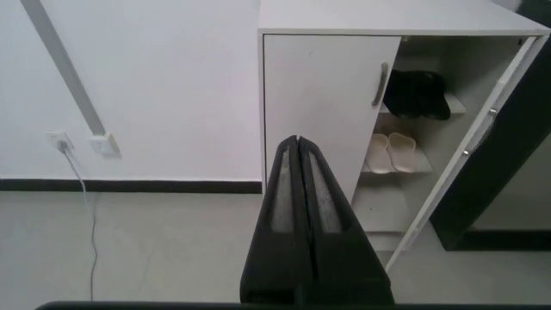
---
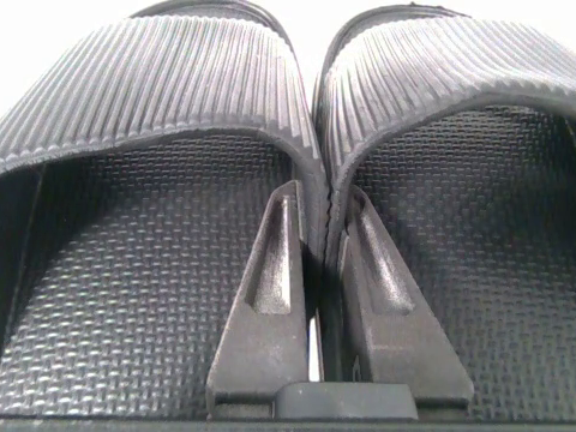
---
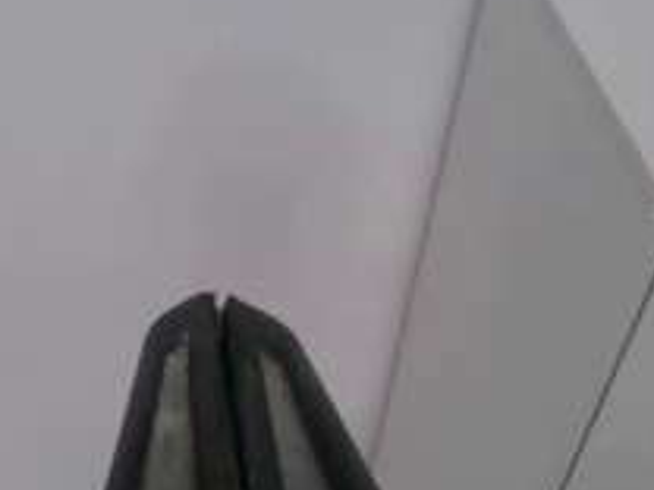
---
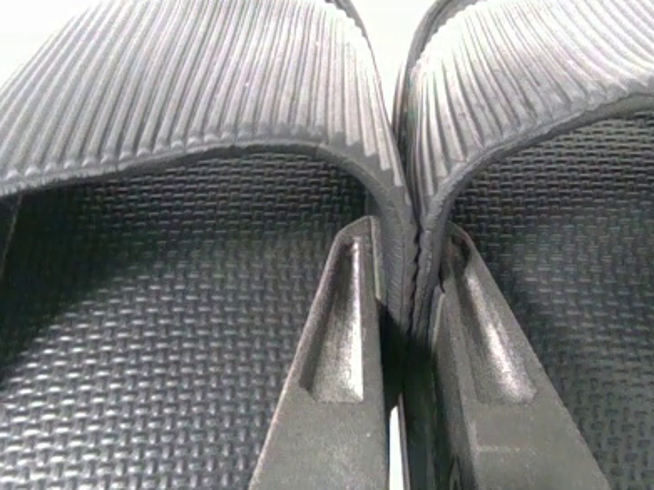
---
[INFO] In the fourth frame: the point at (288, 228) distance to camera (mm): 173
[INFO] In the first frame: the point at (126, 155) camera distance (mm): 1033
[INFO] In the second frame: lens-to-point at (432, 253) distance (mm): 165
